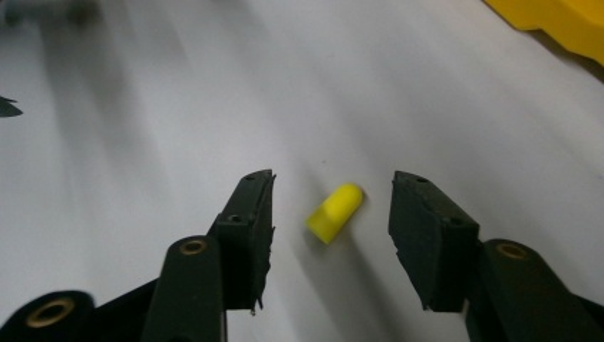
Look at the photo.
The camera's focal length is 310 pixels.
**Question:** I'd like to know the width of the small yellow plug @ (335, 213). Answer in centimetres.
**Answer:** about 1.3 centimetres

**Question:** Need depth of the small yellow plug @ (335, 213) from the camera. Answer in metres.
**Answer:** about 0.121 metres

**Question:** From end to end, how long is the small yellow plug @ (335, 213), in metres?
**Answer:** about 0.026 metres

